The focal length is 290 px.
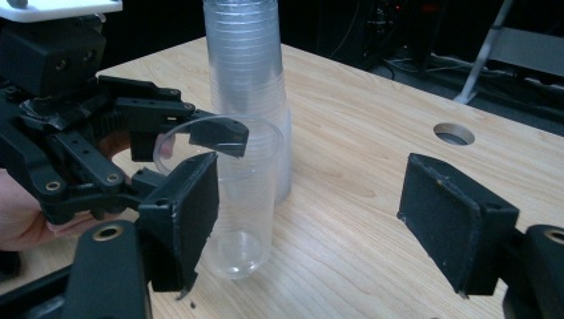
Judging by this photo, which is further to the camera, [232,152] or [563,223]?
[563,223]

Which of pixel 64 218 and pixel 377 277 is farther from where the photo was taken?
pixel 377 277

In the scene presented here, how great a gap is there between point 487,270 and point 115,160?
37.3cm

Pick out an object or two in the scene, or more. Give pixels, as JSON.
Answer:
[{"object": "held cup", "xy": [245, 214]}]

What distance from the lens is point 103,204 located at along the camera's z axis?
0.439ft

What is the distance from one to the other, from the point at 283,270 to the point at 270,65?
0.537 ft

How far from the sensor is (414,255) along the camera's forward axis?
250mm

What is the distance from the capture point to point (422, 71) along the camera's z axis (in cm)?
173.4

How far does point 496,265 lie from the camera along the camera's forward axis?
0.064m

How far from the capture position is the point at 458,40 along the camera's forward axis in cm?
184.2

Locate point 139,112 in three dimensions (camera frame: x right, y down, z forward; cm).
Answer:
(-9.2, -3.0, 18.5)

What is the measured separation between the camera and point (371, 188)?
0.310 metres

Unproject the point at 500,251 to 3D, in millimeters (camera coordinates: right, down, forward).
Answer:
(49, 21, 64)

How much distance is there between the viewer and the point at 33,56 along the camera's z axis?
13.4 cm

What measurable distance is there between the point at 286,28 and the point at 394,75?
0.732 m

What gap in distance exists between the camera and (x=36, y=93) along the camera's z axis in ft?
0.476

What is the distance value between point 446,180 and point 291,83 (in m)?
0.439

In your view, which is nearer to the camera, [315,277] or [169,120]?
[169,120]
